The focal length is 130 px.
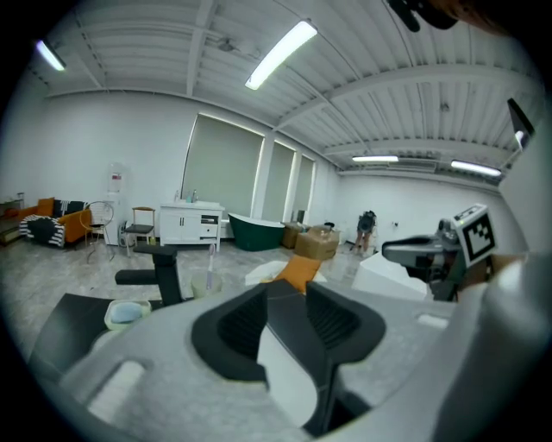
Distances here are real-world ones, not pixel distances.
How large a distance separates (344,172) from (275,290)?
175.88 inches

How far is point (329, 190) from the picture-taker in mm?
4177

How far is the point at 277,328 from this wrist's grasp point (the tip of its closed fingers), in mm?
284

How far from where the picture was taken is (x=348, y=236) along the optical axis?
4070 millimetres

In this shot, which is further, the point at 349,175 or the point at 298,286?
the point at 349,175

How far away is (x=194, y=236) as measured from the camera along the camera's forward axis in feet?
5.927

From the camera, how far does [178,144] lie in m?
1.722

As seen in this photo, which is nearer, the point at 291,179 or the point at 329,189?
the point at 291,179

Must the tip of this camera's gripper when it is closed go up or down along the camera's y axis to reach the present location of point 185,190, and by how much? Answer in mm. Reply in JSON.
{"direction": "up", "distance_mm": 564}

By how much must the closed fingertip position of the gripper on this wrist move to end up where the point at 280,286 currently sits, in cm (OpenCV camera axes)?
(-1.4, 20.3, 35.0)

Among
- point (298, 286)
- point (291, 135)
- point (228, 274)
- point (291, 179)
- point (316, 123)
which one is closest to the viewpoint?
point (298, 286)

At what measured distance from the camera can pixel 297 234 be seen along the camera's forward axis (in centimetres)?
272.3

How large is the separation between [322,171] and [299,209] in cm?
139.4

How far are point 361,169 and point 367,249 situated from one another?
2486 millimetres

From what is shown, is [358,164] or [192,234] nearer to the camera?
[192,234]

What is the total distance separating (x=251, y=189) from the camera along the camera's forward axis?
9.150 ft

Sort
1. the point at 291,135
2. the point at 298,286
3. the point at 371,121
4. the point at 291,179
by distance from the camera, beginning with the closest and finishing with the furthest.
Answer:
the point at 298,286
the point at 371,121
the point at 291,135
the point at 291,179

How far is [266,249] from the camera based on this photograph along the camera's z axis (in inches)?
100.21

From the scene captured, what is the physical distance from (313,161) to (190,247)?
3.716 meters

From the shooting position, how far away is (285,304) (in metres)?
0.368

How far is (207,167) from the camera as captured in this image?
7.120 feet

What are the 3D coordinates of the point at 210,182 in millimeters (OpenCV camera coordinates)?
(-1365, -688, 2268)

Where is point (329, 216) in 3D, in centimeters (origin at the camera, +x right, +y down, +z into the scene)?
(164.3, -7.7, 443.2)

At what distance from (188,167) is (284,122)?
2.007 meters

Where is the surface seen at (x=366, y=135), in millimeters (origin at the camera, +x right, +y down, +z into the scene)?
(1818, -1774, 2234)

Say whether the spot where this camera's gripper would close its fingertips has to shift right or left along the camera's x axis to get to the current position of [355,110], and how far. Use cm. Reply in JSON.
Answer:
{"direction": "right", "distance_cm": 121.7}

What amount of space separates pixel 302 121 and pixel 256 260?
2843 mm
